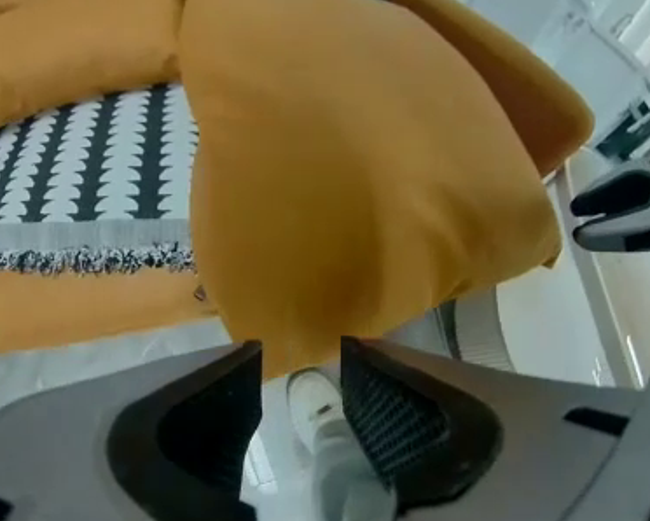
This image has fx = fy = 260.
Which is at a greater distance from the camera, point (504, 90) or point (180, 261)?
point (504, 90)
What's the distance from my viewpoint to the round orange sofa located at (493, 62)? Measure in centimeters. Digits only.
33.2
Okay, point (147, 161) versus point (481, 345): which one's closer to the camera?
point (147, 161)
distance from camera to point (152, 63)? Measure in centimeters. Digits only.
21.2
What distance is point (126, 20) from the camera at? Measure in centimeters. Digits only.
17.2
Can you measure the round orange sofa located at (493, 62) to point (481, 345)? Measure in centimeters. Digits only.
56.3
depth from camera for point (187, 123)
Measure in centimeters. Digits only.
24.9
